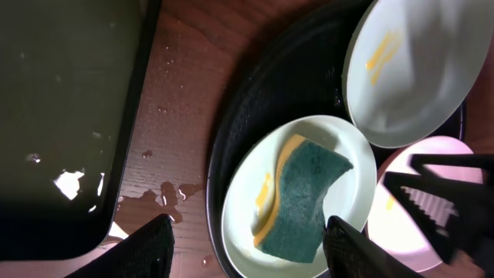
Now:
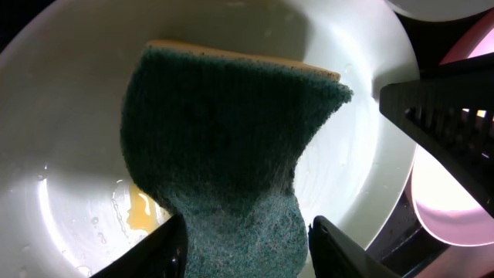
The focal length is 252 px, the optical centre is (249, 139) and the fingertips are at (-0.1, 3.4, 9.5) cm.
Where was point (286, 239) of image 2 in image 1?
[319, 222]
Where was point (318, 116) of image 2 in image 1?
[342, 171]
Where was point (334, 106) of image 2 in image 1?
[347, 169]
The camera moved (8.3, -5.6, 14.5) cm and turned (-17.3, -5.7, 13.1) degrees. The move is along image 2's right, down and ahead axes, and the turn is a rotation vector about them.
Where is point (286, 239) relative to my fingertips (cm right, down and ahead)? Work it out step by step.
Same point in image 1: (319, 222)
Lens distortion: small
Without the rotation = (319, 222) rotated by (17.3, 5.7, -13.1) degrees = (352, 125)
Shift in y = 125 − 239 = -114 px
Pixels from centre = 125 − 139 = -14 px
Depth = (focal length × move down − pixels from centre × move ahead) / shift = (252 × (-5.6) − (-14) × 14.5) / (-114) = (-1411.2 − (-203)) / (-114) = -1208.2 / (-114) = 10.6 cm
Right of the camera = (x − centre x) × depth / focal length = (286 − 249) × 10.6 / 252 = 1.6 cm
Down from the camera = (y − centre y) × depth / focal length = (239 − 139) × 10.6 / 252 = 4.2 cm
From the fingertips = (right, down, depth) − fingertips = (1.6, 4.2, 10.6) − (-0.1, 3.4, 9.5) = (1.7, 0.8, 1.1) cm
If I closed now, would that point be between the fingertips? maybe
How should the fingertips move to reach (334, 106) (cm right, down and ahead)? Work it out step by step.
Same point in image 1: (347, 169)
Lens distortion: small
Without the rotation = (347, 169) rotated by (17.3, 5.7, -13.1) degrees = (375, 64)
Shift in y = 64 − 106 = -42 px
Pixels from centre = 64 − 139 = -75 px
Depth = (focal length × move down − pixels from centre × move ahead) / shift = (252 × (-5.6) − (-75) × 14.5) / (-42) = (-1411.2 − (-1087.5)) / (-42) = -323.7 / (-42) = 7.7 cm
Right of the camera = (x − centre x) × depth / focal length = (334 − 249) × 7.7 / 252 = 2.6 cm
Down from the camera = (y − centre y) × depth / focal length = (106 − 139) × 7.7 / 252 = -1.0 cm
From the fingertips = (right, down, depth) − fingertips = (2.6, -1.0, 7.7) − (-0.1, 3.4, 9.5) = (2.7, -4.4, -1.8) cm
If I closed now, would that point be between the fingertips? no
